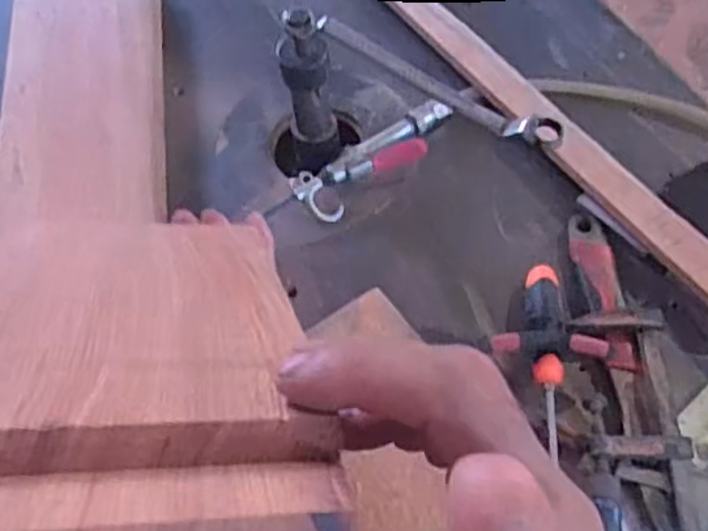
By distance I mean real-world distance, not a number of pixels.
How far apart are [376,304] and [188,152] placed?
1.052 feet

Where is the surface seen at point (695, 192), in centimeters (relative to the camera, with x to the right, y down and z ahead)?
(32.6, -6.9, 72.8)

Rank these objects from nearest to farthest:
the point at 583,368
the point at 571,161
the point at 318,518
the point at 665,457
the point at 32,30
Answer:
1. the point at 318,518
2. the point at 665,457
3. the point at 583,368
4. the point at 571,161
5. the point at 32,30

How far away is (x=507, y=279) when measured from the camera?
70.5 centimetres

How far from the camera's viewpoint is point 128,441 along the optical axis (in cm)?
20.2

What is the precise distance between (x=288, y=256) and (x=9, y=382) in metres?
0.518

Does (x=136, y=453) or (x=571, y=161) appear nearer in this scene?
(x=136, y=453)

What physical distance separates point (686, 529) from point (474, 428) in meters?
0.461

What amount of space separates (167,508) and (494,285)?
54.8cm

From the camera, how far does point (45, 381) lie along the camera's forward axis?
226 mm

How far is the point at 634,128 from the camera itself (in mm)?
776

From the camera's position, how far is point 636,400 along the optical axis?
62.5 cm

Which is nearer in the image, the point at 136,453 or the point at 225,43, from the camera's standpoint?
the point at 136,453

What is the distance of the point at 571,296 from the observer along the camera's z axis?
67.9cm

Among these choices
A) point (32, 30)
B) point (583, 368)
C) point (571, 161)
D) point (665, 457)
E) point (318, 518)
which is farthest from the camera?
point (32, 30)

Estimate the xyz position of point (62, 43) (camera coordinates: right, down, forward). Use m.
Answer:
(-0.318, -0.241, 0.833)

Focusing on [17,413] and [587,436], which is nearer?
[17,413]

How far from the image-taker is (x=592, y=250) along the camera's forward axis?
0.702 metres

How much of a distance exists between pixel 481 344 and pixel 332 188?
226 mm

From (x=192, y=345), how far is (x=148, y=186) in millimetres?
521

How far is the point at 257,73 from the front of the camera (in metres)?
0.848

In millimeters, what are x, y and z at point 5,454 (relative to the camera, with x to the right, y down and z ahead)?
(-90, 49, 196)

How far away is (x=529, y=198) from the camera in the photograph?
747 millimetres
